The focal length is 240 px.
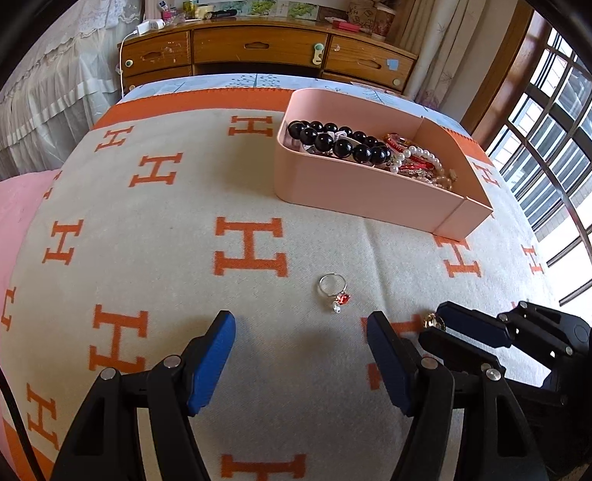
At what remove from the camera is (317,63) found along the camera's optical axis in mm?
694

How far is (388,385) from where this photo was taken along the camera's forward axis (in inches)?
3.02

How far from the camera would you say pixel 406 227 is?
0.586ft

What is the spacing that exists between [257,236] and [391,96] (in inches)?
15.68

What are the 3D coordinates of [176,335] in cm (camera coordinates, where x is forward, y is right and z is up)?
(11.3, -6.8, -5.2)

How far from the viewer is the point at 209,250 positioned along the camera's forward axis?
5.71 inches

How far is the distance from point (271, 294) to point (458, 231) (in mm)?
163

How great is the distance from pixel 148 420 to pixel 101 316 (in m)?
0.07

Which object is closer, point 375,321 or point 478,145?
point 375,321

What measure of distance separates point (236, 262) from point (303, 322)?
0.06 m

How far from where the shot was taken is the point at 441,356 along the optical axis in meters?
0.11

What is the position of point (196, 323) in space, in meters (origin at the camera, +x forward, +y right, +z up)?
(0.119, -0.056, -0.046)

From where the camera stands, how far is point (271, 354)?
0.12 metres

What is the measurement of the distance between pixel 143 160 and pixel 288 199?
150mm

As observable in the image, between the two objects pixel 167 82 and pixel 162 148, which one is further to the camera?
pixel 167 82

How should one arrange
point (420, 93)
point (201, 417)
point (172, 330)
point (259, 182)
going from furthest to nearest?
point (420, 93) → point (259, 182) → point (172, 330) → point (201, 417)

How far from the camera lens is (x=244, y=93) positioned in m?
0.27

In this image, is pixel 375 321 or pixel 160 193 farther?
pixel 160 193

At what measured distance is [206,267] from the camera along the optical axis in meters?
0.14

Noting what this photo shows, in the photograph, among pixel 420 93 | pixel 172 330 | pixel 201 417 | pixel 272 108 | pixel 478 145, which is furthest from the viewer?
pixel 420 93

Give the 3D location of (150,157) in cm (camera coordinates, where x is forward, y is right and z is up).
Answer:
(18.8, -13.9, 8.2)

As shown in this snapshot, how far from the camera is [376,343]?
99mm

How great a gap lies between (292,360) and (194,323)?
59 mm
